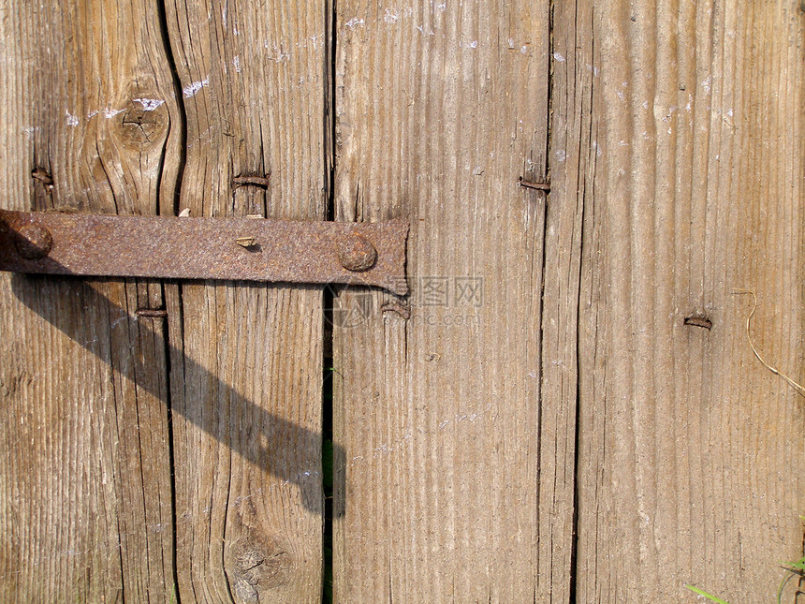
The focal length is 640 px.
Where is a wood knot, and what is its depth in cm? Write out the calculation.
Pixel: (258, 567)
Endpoints: (233, 589), (283, 545)
Span in pixels = sqrt((283 - 233)**2 + (589 - 545)**2) = 67 px
Actual span ~ 4.2 cm
Depth = focal length * actual span / span in pixels = 640 * 4.2 / 67 = 40.1 cm
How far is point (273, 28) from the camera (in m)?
0.38
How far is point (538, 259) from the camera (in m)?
0.39
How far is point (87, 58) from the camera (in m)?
0.38
